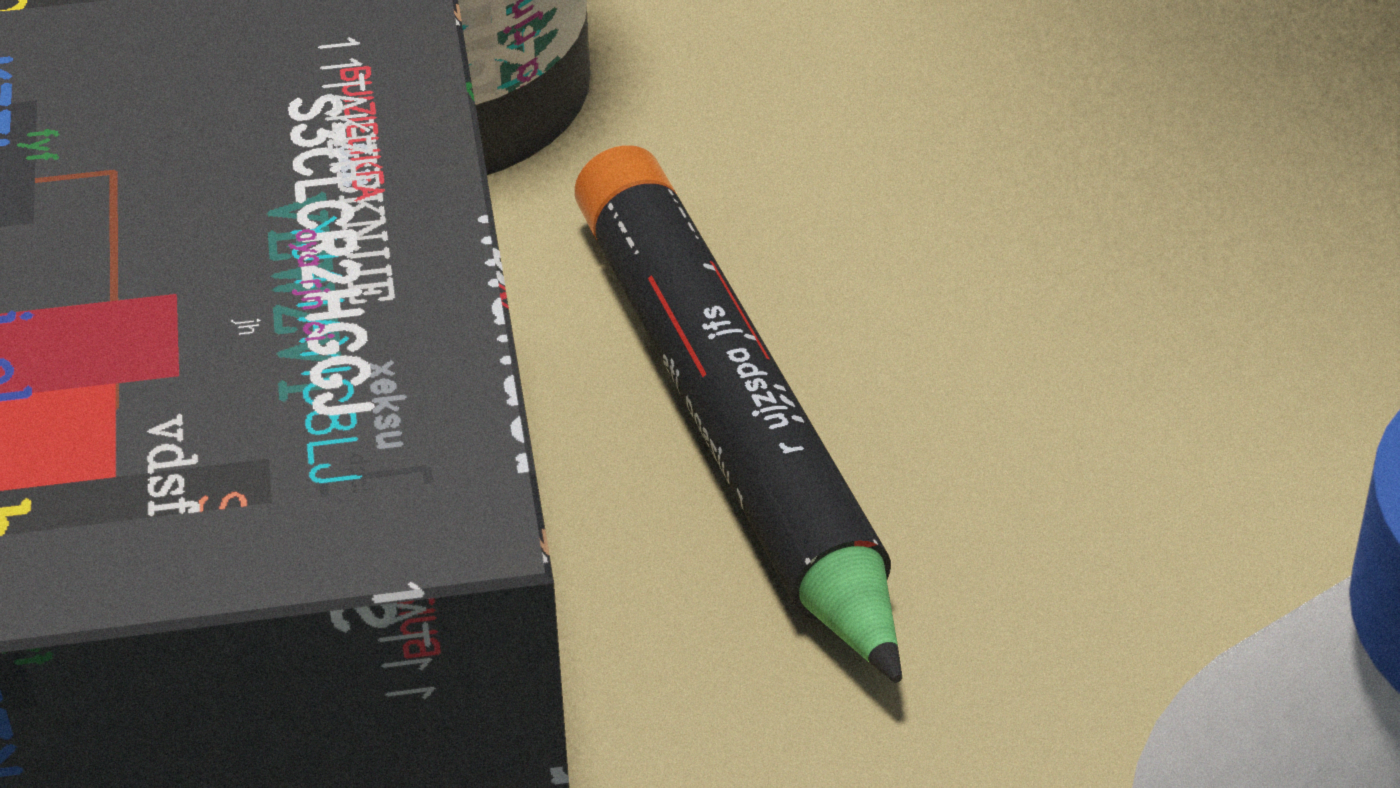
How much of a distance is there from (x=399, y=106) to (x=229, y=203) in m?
0.03

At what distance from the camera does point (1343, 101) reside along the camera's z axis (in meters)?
0.47

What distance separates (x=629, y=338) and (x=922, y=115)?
0.07 meters

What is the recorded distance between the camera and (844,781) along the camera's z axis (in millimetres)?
364

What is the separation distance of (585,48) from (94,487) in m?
0.19

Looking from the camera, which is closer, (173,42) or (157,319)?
(157,319)

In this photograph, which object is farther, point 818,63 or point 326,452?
point 818,63

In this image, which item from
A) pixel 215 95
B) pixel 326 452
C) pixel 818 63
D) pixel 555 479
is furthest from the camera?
pixel 818 63

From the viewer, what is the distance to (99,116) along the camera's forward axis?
342mm

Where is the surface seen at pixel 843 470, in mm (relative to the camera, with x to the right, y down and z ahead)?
(21, 11, 406)

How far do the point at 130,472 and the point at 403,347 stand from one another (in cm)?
3.4

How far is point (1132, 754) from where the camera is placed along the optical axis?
0.37 meters

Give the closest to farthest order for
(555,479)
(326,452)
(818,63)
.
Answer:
(326,452) → (555,479) → (818,63)

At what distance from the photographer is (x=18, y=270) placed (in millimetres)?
321

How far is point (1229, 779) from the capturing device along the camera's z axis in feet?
0.74

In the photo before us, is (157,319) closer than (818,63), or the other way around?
(157,319)

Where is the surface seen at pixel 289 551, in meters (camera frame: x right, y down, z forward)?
(-0.043, 0.016, 0.287)

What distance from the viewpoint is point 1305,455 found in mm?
407

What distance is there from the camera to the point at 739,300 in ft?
1.38

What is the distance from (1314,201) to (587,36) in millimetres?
125

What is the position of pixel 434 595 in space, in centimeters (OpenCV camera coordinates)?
(-2.7, 2.1, 28.3)

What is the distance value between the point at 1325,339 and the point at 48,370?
20.6cm

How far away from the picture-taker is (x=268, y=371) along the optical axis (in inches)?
12.09
